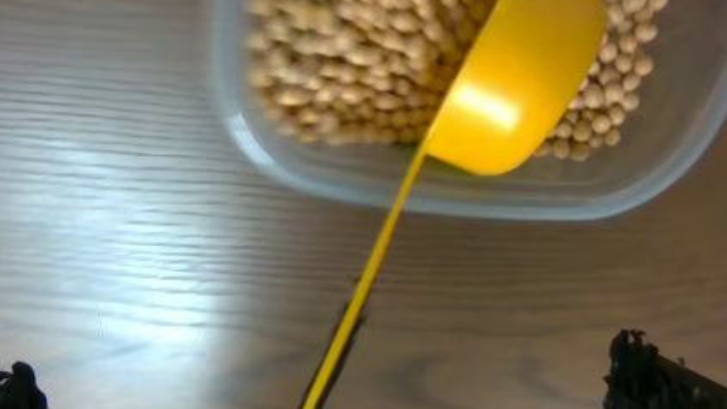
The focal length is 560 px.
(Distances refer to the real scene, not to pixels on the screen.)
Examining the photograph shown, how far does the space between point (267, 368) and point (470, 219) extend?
0.431 feet

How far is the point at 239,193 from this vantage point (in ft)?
0.800

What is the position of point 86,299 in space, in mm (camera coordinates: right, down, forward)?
(-131, 45, 252)

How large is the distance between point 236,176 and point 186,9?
71 millimetres

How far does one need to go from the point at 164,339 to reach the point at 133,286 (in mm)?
35

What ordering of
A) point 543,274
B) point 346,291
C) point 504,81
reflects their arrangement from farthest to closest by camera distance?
point 543,274 > point 346,291 > point 504,81

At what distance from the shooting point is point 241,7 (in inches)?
5.71

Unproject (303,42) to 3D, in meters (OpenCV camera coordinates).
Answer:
(-0.018, -0.047, 0.159)

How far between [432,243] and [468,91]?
0.136 metres

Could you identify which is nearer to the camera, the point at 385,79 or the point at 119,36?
the point at 385,79

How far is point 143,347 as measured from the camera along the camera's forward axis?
0.271m

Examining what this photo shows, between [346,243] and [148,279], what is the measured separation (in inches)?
3.74

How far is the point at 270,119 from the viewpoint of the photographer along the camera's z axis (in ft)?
0.540

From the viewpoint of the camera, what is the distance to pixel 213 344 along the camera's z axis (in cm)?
27.9

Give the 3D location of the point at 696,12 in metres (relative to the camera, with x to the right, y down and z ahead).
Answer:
(0.105, -0.061, 0.187)

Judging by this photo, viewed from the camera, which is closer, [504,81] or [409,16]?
[504,81]

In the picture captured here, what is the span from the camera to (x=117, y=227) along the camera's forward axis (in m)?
0.239

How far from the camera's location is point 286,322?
28.1 centimetres

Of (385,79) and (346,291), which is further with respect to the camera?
(346,291)

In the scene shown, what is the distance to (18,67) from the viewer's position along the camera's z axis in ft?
0.657

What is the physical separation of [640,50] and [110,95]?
0.195 m

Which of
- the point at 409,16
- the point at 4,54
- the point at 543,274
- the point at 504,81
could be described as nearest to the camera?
the point at 504,81

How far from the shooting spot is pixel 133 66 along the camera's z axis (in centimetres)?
21.0
